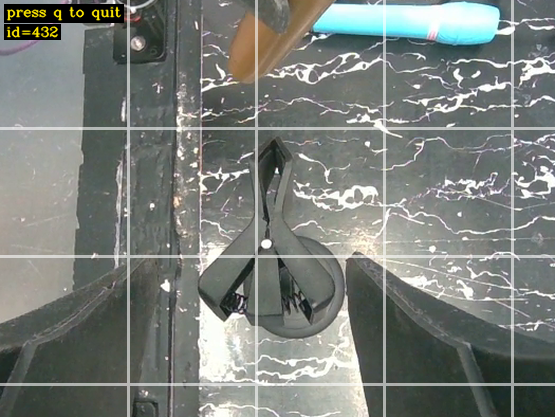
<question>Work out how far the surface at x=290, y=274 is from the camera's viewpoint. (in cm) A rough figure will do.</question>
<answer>16cm, roughly.</answer>
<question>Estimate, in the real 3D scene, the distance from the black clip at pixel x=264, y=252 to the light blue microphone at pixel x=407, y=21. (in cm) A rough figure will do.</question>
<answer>About 42cm.</answer>
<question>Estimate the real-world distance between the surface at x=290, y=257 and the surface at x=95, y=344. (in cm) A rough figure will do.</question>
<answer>Around 8cm.</answer>
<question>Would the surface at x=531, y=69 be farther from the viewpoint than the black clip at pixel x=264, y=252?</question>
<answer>yes</answer>
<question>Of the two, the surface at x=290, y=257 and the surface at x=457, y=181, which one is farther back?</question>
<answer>The surface at x=457, y=181 is more distant.</answer>
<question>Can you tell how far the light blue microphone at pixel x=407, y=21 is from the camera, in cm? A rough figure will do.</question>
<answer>About 48cm.</answer>
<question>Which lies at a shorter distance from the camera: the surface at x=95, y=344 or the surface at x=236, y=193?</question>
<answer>The surface at x=95, y=344 is the nearer one.</answer>
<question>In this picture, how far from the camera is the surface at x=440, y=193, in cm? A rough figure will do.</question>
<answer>47cm from the camera.</answer>
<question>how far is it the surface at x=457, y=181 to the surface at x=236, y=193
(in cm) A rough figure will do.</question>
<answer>Straight line: 25cm.</answer>
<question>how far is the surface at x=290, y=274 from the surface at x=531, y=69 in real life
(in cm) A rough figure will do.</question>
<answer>It's about 47cm.</answer>
